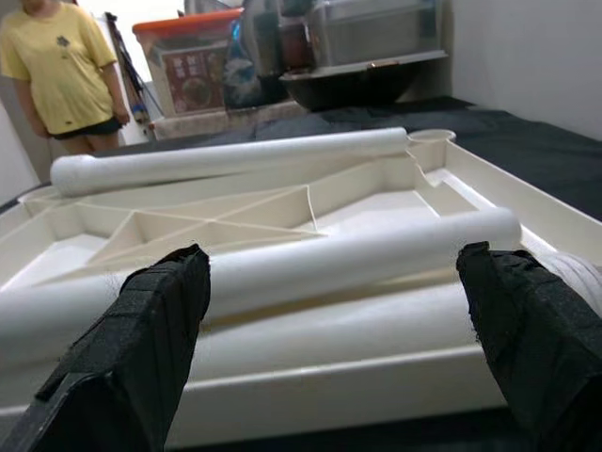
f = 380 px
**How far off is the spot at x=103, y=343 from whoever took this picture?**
6.2 cm

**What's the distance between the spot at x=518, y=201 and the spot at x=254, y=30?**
106.7 cm

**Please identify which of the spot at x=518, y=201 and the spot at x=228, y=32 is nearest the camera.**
The spot at x=518, y=201

